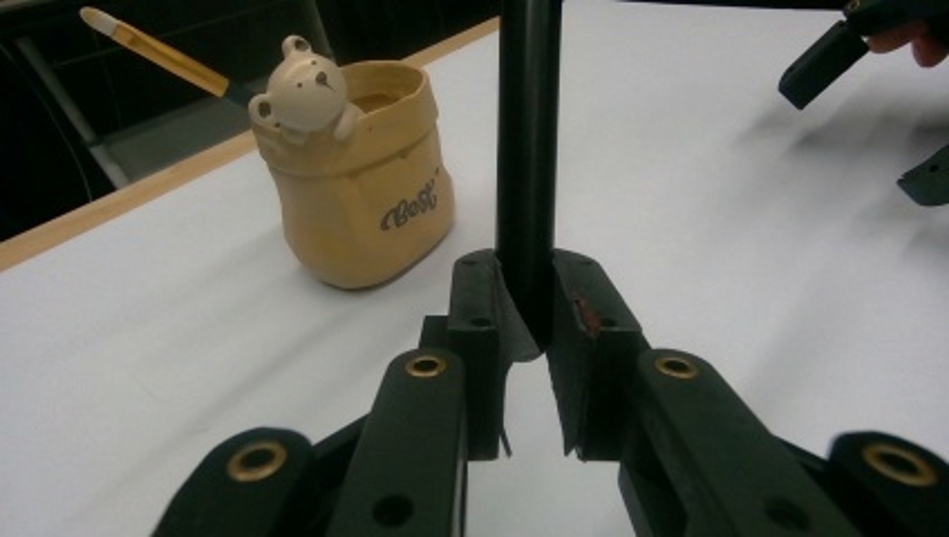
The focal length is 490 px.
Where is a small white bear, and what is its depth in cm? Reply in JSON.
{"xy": [305, 106], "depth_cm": 16.4}
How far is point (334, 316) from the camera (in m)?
0.22
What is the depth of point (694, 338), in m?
0.18
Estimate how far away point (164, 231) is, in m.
0.29
